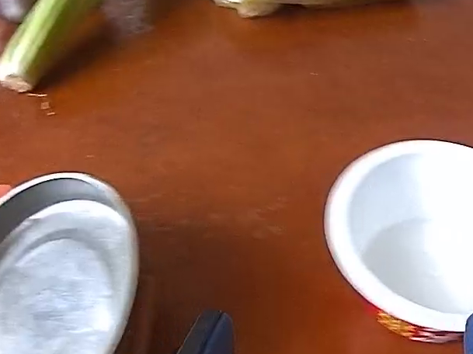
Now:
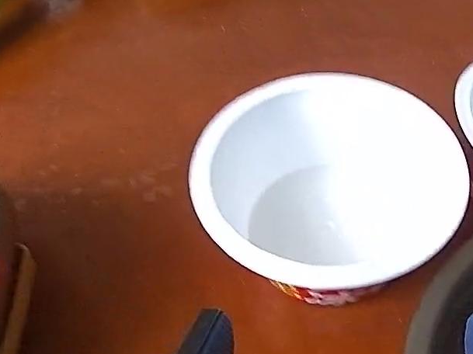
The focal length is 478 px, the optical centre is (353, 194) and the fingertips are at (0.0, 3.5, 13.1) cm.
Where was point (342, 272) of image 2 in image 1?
[449, 317]
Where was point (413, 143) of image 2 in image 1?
out of view
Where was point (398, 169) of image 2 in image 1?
out of view
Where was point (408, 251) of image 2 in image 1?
out of view
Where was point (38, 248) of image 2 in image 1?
[158, 276]
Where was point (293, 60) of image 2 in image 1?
[383, 113]
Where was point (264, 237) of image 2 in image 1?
[384, 280]
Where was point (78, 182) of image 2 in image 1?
[184, 213]
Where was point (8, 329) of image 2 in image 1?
[134, 352]
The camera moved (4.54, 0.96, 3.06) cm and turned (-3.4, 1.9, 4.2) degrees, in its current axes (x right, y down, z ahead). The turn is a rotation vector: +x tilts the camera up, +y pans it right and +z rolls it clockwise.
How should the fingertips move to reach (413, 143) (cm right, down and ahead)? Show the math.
Match in image 1: out of view, so can't triangulate
Depth by eye: about 20.9 cm
Right of the camera = (x - centre x) * depth / focal length = (413 - 353) * 20.9 / 478 = 2.6 cm
Down from the camera = (y - centre y) * depth / focal length = (143 - 194) * 20.9 / 478 = -2.2 cm
Offset = (right, down, depth) - fingertips = (2.6, -2.2, 20.9) - (0.0, 3.5, 13.1) = (2.6, -5.7, 7.8) cm
Is that point where the fingertips would close? no
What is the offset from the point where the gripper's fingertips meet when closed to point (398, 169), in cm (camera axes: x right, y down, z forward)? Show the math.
Match in image 1: out of view, so can't triangulate
Depth by eye: about 22.0 cm
Right of the camera = (x - centre x) * depth / focal length = (398 - 353) * 22.0 / 478 = 2.1 cm
Down from the camera = (y - centre y) * depth / focal length = (169 - 194) * 22.0 / 478 = -1.2 cm
Offset = (right, down, depth) - fingertips = (2.1, -1.2, 22.0) - (0.0, 3.5, 13.1) = (2.1, -4.7, 8.9) cm
Is that point where the fingertips would close? no
